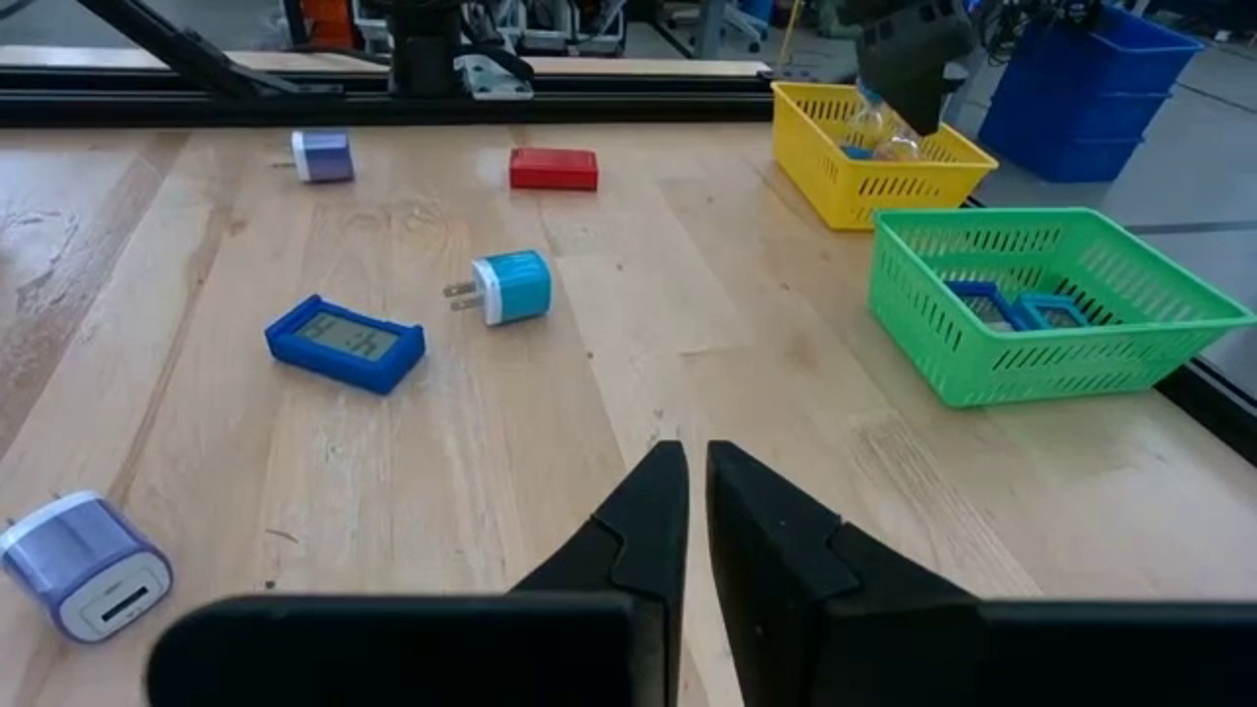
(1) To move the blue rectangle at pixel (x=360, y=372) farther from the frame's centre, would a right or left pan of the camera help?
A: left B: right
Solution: B
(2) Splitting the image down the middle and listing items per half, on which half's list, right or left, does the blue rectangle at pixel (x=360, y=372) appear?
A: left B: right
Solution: A
